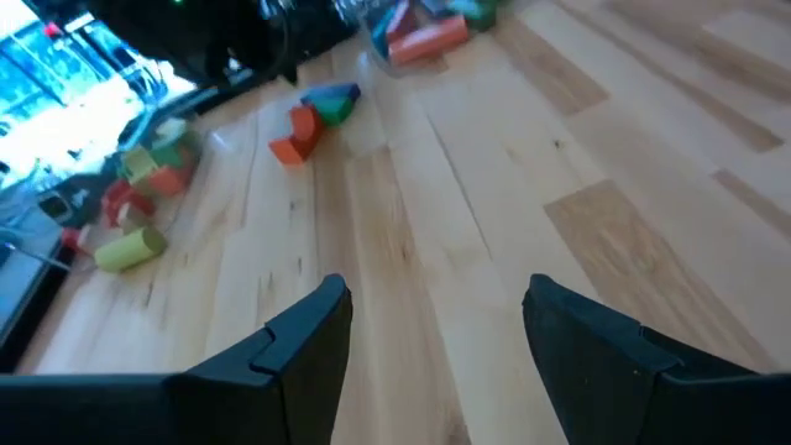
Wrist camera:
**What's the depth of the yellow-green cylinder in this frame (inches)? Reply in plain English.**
Somewhere near 15.5 inches.

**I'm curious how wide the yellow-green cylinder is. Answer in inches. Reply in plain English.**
1.2 inches

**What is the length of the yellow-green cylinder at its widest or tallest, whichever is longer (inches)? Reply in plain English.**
I'd say 2.8 inches.

